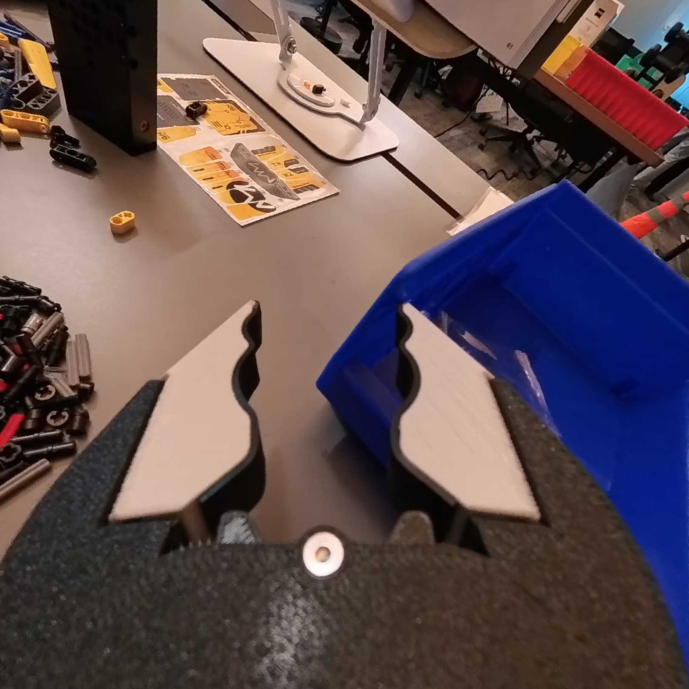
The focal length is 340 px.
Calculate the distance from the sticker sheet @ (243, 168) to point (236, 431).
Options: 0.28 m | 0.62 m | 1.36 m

0.28 m

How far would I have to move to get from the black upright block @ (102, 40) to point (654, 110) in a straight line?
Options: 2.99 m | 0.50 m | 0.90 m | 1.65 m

1.65 m

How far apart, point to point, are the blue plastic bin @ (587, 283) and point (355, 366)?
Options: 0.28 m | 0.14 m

0.28 m

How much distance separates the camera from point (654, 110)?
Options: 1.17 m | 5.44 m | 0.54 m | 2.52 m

1.17 m

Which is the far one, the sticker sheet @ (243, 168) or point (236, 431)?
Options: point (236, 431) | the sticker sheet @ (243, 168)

the sticker sheet @ (243, 168)

